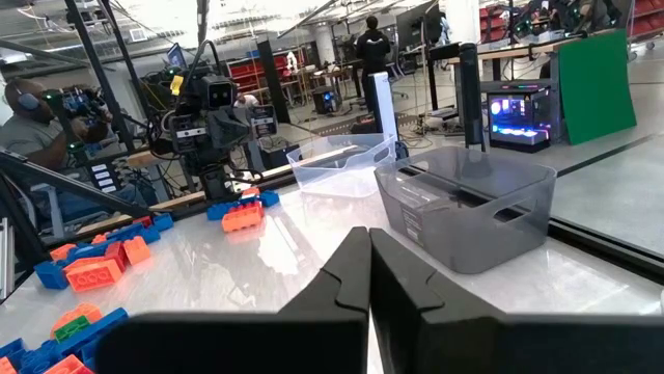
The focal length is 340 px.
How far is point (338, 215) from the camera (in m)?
0.624
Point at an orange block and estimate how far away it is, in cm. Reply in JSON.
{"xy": [95, 275], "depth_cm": 58.3}
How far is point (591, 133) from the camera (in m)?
2.786
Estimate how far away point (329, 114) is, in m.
4.290
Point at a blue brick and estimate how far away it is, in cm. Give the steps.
Pixel: (49, 273)
Edges: (44, 262), (57, 288)
Apparent size = √((57 - 44)² + (288 - 262)²) = 29 px
Actual size ≈ 5.6 cm
Distance = focal length × actual size / apparent size = 340 × 5.6 / 29 = 65.7 cm
